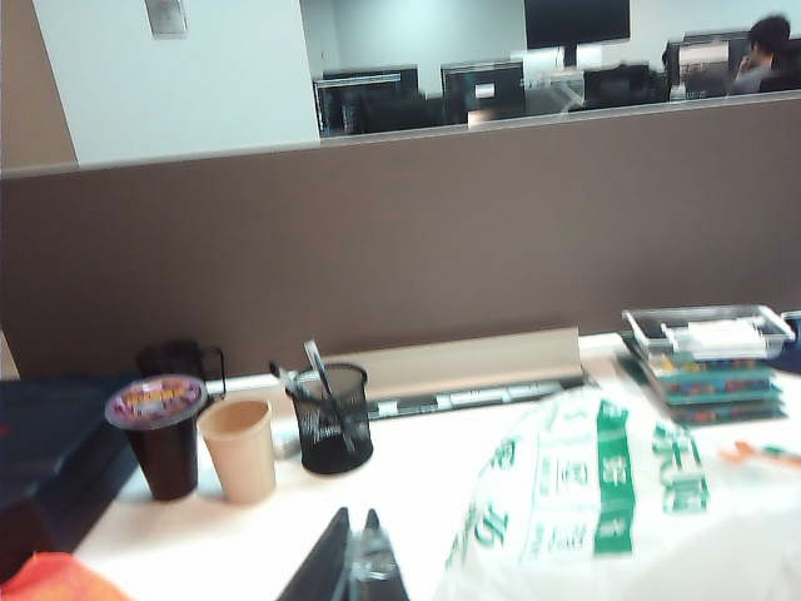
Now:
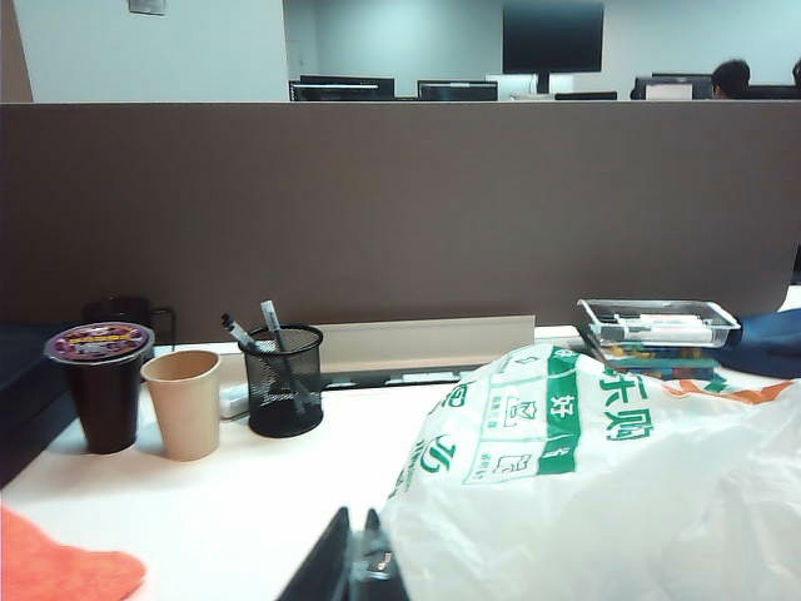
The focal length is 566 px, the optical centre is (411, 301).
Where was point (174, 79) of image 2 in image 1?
[202, 96]
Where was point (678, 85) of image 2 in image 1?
[713, 47]
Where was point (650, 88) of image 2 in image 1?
[683, 51]
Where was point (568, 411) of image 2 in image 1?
[621, 479]
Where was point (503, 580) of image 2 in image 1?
out of view
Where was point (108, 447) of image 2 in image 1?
[171, 495]
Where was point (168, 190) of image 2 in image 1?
[207, 236]
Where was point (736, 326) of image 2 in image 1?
[791, 335]
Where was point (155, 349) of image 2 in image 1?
[208, 389]
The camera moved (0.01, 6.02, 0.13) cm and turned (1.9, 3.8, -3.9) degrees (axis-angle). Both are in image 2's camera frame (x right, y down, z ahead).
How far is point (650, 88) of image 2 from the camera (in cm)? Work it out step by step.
Match in image 1: (683, 51)
Lens distortion: small
With the camera's turn undone = (683, 51) rotated by (-1.9, -3.8, 3.9) degrees = (650, 97)
Disparity in y = 97 - 88 = 9 px, too small to triangulate
Estimated depth ≈ 425.8 cm
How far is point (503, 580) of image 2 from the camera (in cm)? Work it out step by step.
Match in image 1: out of view, so can't triangulate
Estimated depth ≈ 29.9 cm
